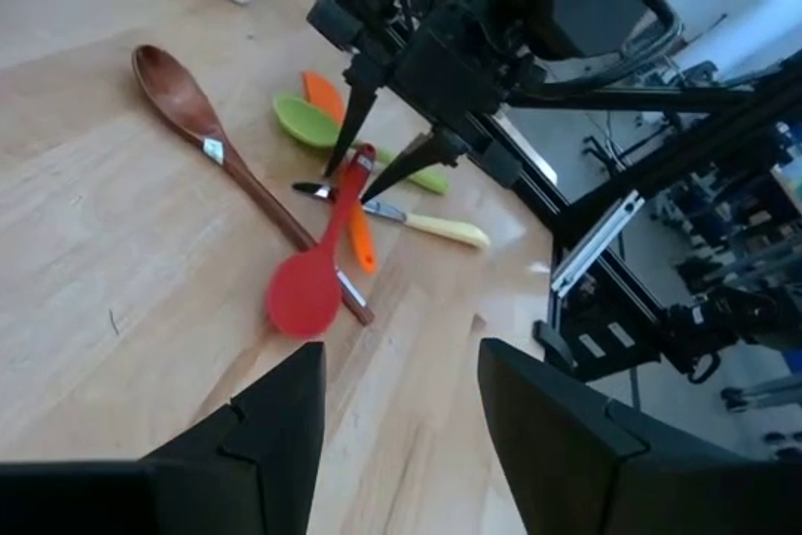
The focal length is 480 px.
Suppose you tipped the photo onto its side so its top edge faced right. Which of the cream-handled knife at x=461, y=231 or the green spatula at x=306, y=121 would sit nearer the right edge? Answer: The green spatula
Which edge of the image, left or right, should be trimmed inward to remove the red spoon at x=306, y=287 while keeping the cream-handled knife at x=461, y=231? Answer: Left
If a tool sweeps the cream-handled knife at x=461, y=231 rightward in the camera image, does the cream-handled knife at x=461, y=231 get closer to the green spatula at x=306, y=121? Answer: No
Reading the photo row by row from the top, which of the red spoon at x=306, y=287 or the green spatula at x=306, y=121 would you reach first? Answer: The green spatula
